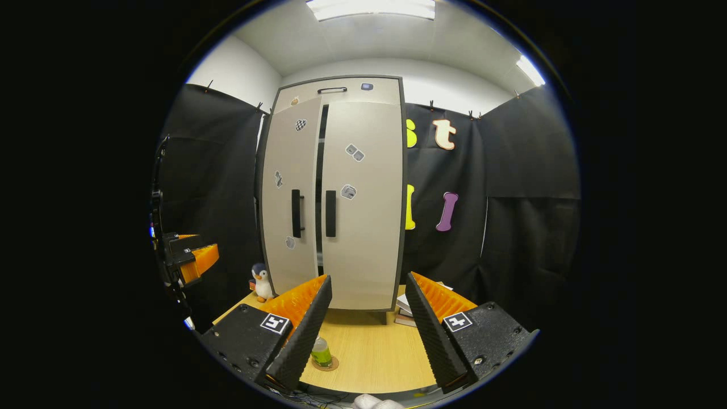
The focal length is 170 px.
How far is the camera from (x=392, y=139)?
1.510ft

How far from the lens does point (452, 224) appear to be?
3.439 feet

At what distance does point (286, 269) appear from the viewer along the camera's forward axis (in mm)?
549

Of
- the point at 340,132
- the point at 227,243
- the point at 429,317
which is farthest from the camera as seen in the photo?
the point at 227,243

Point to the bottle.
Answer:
[321,351]

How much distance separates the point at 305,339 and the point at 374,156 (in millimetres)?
492

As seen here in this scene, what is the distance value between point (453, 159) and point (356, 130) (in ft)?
2.678

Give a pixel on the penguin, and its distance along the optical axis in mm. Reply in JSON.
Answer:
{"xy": [261, 282], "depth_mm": 616}

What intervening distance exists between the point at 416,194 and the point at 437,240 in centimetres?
37.8

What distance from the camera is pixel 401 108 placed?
0.447 metres

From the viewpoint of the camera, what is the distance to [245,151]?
88.9cm

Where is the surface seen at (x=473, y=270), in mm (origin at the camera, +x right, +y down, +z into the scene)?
(872, 469, 1092)

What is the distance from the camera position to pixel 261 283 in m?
0.616

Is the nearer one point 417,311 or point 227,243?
point 417,311

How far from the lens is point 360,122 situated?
1.463ft

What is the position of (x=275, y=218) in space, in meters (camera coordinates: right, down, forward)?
(-0.296, 0.001, 0.522)

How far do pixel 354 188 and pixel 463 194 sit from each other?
87.9 centimetres

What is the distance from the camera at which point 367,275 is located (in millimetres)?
532

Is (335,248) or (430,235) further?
(430,235)
